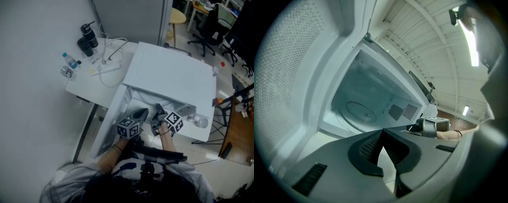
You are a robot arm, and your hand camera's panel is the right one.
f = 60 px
> Depth of the spot at pixel (384, 98) from the viewer (millimetres)? Answer in JSON.
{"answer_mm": 425}
> Need to know if the spot at pixel (409, 139) is further from the camera than the spot at pixel (356, 51). Answer in JSON.
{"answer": false}
> How far is the spot at pixel (409, 139) located from the spot at pixel (354, 140) (millimetres)? Answer in JSON.
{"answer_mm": 66}
> How big is the depth gap between the spot at pixel (415, 106) and the spot at pixel (354, 140) (millimetres)? Answer in JSON.
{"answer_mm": 187}
> Could you work out the distance between the spot at pixel (413, 146) and the spot at pixel (356, 51) (millimetres)? Answer in JSON.
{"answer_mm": 172}
